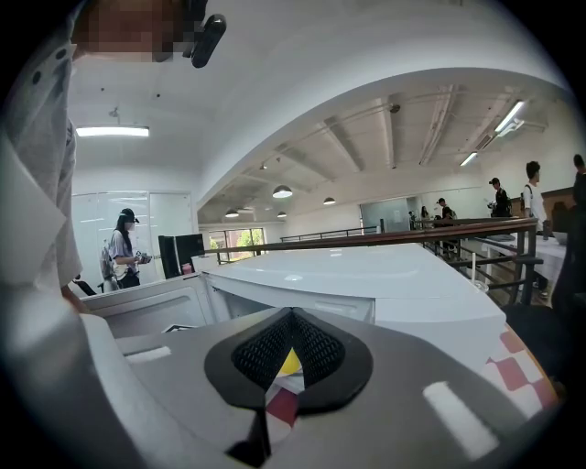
Relative to the camera, point 300,227 sits at a depth of 5.81 m.
Point 289,110 lies at roughly 1.11 m from the camera.
The range from the camera to point 217,313 is 0.29 m.
Point 410,321 lies at roughly 0.06 m from the camera.
